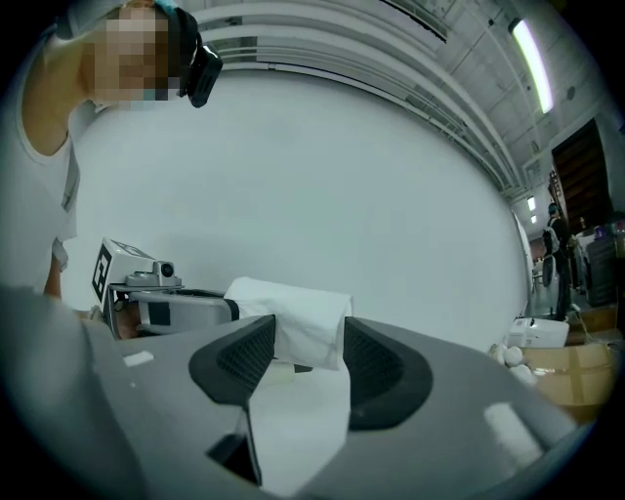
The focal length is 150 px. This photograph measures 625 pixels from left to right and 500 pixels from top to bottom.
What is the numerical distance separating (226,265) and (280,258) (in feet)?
0.43

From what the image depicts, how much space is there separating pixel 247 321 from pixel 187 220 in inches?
14.85

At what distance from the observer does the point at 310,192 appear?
42.4cm

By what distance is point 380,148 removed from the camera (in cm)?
58.3

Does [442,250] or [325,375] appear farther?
[442,250]

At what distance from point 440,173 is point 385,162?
0.51 metres

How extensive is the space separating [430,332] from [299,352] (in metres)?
0.54

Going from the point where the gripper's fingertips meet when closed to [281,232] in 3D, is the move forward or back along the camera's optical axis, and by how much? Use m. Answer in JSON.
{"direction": "forward", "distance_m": 0.265}

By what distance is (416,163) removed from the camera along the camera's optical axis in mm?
631

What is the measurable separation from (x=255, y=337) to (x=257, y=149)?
531 mm

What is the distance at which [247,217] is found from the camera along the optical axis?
0.36 meters

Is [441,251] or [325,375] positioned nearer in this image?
[325,375]

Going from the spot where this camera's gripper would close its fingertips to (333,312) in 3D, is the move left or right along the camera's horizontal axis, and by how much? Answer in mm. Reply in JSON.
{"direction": "right", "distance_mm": 25}

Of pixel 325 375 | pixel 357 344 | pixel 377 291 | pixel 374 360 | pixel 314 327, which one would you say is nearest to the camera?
pixel 374 360

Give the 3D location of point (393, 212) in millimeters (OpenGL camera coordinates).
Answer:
(289, 119, -480)

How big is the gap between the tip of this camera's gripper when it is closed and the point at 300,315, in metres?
0.008

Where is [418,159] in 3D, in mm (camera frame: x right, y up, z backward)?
(598, 484, -652)

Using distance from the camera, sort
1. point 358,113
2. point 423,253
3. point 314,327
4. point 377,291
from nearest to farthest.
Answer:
point 314,327, point 377,291, point 423,253, point 358,113

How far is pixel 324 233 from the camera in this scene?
0.40 m

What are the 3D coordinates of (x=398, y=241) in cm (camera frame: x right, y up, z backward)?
(29.0, 1.4, -45.0)

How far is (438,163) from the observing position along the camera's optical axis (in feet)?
2.38

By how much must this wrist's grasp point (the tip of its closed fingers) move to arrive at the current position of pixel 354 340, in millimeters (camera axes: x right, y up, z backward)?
(38, -14, 15)

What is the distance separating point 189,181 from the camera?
342 mm

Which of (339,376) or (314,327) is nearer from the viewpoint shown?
(314,327)

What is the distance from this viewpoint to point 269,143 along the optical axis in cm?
44.6

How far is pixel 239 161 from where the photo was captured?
39.9 centimetres

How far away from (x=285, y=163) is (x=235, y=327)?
0.48 meters
